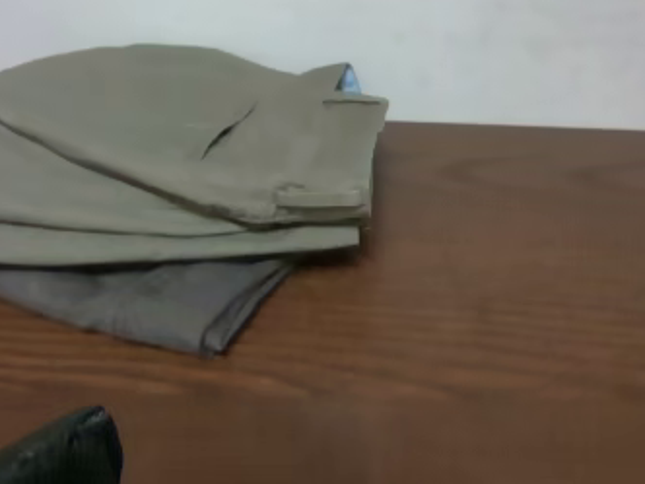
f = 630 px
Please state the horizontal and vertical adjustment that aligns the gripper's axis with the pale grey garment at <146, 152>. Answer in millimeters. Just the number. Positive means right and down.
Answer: -171, 67
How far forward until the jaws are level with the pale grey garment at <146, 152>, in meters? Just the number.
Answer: 0.300
